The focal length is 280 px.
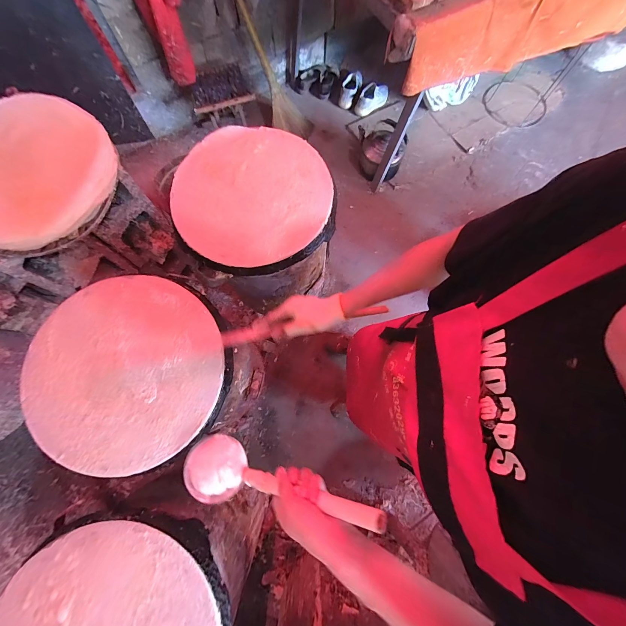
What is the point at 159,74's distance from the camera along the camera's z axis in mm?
1481

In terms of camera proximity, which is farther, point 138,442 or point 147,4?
point 147,4

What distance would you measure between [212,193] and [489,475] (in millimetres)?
707

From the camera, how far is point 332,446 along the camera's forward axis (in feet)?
4.438

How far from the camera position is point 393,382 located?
1.628 ft

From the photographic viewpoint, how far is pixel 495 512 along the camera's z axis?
21.2cm

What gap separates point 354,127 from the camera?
71.02 inches

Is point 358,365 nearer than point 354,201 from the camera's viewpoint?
Yes

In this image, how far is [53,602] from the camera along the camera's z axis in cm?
46.7

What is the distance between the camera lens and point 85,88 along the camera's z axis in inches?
45.23

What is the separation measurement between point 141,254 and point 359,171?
1.339 meters

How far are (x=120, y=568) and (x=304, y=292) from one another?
2.432 ft

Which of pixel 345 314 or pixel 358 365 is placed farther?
pixel 358 365

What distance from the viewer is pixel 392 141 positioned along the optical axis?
4.814 ft

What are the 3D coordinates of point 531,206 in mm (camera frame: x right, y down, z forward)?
(197, -95, 255)

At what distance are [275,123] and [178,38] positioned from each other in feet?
2.003

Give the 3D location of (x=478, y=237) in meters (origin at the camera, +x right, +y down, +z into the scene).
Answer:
(0.196, -0.090, 0.336)

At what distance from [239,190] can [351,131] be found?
149.3 centimetres

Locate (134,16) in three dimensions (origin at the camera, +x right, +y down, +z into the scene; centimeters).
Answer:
(-77.4, -128.5, 122.7)

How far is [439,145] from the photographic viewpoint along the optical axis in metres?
1.803

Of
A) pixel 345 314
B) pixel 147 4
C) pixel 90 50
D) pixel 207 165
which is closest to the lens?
pixel 345 314

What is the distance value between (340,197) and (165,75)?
1.123 m

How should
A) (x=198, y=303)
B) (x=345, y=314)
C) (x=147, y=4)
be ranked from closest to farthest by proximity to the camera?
(x=345, y=314) < (x=198, y=303) < (x=147, y=4)
